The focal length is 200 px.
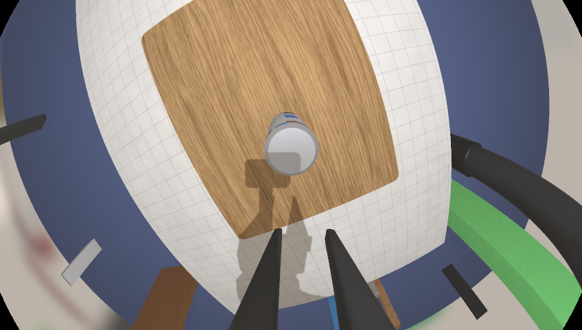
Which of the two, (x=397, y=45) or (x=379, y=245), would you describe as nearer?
(x=397, y=45)

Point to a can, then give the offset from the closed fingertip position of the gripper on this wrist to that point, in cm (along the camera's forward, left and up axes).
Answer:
(290, 145), offset (7.9, 0.8, 5.7)

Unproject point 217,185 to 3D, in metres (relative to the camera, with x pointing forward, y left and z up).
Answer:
(0.338, 0.132, -0.036)

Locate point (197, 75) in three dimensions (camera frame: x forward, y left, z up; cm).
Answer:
(27.2, 15.1, 14.3)

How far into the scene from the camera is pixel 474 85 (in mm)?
1031

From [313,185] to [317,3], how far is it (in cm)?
31.3

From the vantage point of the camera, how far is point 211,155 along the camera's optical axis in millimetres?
318

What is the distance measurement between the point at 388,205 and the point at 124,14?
0.68 meters

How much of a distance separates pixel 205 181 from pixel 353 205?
28.5cm

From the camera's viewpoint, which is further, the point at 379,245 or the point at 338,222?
the point at 379,245

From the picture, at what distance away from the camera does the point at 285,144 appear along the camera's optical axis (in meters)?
0.18

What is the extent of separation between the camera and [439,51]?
95.1cm

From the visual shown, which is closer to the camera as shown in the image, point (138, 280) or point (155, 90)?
point (155, 90)

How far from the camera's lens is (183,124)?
297mm

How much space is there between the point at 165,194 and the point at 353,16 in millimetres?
477

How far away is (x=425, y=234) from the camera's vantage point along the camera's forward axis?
424 mm

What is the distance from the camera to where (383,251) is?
16.82 inches

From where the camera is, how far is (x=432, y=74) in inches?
11.32
